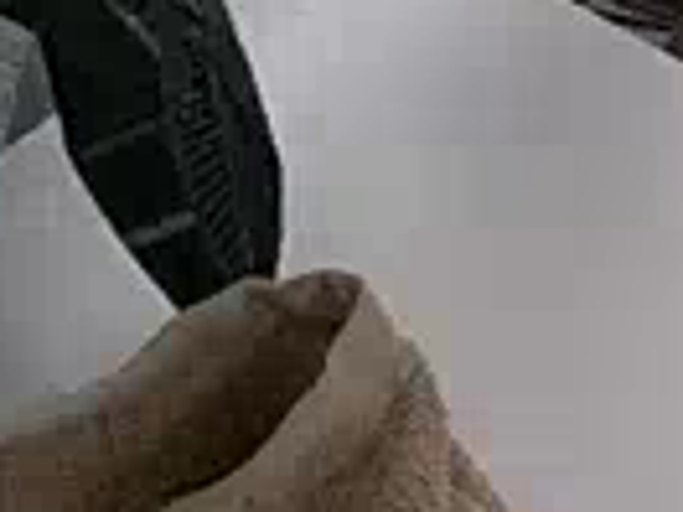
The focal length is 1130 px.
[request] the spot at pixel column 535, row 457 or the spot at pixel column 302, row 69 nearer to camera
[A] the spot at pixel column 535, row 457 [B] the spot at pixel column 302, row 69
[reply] A
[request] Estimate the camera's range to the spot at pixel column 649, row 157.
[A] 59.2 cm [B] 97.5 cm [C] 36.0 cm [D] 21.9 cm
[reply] A
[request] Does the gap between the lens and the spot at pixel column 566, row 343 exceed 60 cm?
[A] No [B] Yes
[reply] A
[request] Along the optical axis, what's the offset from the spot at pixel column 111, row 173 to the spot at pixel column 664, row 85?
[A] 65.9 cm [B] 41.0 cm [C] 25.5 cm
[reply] B
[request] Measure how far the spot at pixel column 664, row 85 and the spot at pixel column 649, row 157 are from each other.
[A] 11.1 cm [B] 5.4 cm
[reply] A
